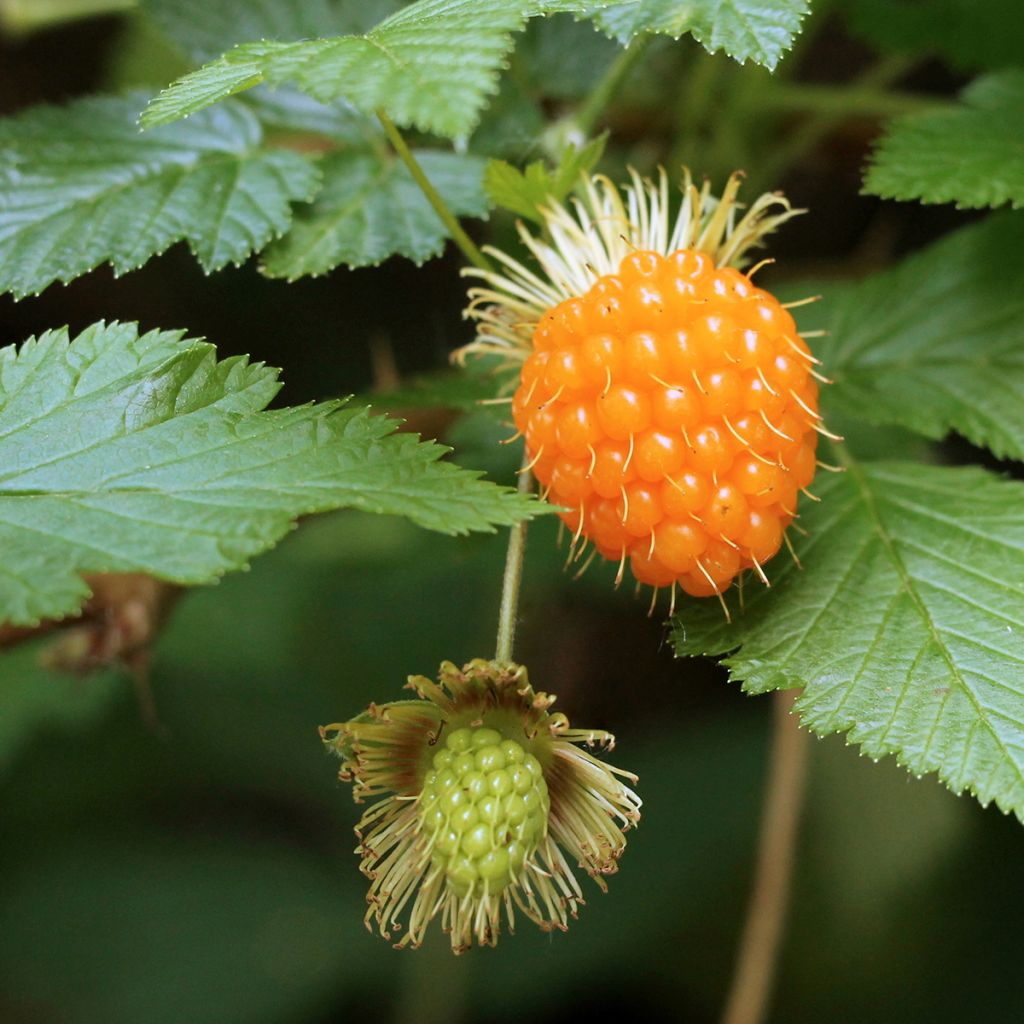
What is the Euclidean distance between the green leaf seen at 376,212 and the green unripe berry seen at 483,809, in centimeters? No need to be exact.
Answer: 5
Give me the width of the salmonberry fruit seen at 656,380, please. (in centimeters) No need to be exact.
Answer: 2
